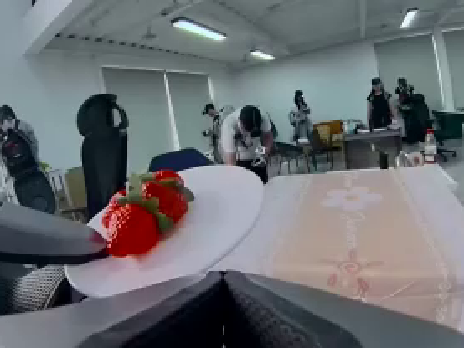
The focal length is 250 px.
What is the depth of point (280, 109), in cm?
593.0
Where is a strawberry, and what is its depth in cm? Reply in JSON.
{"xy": [131, 228], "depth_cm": 14.9}
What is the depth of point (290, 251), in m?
0.500
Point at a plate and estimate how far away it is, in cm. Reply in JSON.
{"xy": [203, 238], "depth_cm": 14.8}
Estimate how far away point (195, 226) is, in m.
0.162
